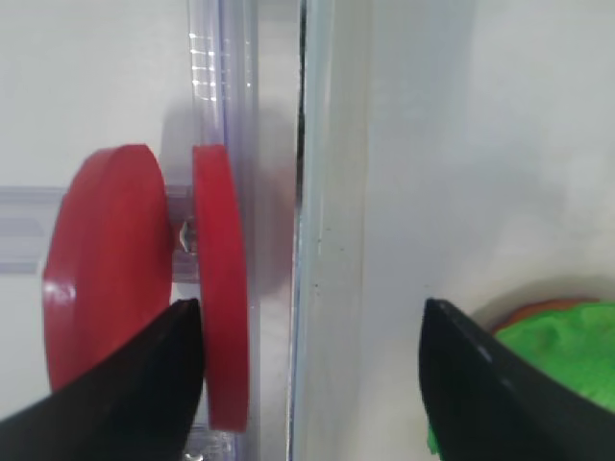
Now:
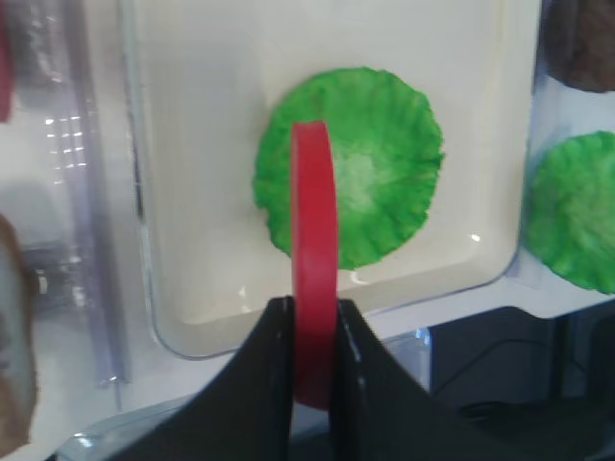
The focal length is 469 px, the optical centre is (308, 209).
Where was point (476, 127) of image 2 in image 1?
out of view
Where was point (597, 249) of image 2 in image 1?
out of view
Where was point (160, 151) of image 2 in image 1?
[324, 354]
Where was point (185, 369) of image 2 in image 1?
out of view
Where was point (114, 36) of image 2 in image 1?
[296, 232]
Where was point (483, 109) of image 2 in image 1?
out of view
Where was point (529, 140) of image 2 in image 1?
out of view
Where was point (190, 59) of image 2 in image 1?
[381, 259]
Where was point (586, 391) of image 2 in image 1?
out of view
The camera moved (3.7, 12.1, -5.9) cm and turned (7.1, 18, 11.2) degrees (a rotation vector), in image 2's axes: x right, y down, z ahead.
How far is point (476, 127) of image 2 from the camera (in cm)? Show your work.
Same point in image 1: out of view, so can't triangulate
Depth ≈ 32.7 cm
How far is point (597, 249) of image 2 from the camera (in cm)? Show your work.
Same point in image 1: out of view, so can't triangulate
Depth ≈ 33.9 cm
